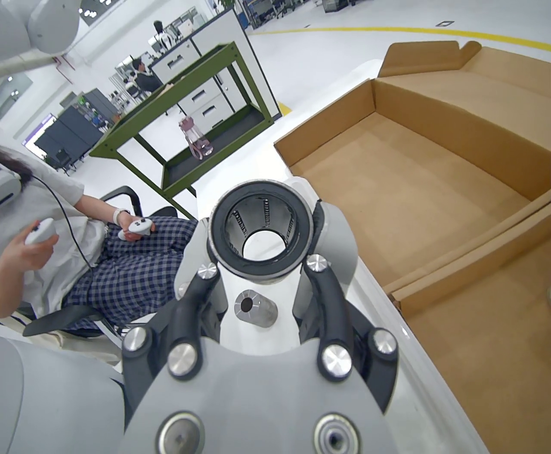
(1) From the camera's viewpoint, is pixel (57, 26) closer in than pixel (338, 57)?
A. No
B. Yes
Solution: B
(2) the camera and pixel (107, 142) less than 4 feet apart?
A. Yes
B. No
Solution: A
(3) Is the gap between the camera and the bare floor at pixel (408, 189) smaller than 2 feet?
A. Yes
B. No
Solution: A
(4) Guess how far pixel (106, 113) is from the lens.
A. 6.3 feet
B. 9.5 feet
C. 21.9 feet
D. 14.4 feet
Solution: D
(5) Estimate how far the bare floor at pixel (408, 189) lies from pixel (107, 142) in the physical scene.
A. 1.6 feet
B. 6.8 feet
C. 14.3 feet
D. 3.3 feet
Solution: D
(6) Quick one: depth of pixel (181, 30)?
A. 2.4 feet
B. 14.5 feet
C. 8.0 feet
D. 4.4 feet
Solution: B
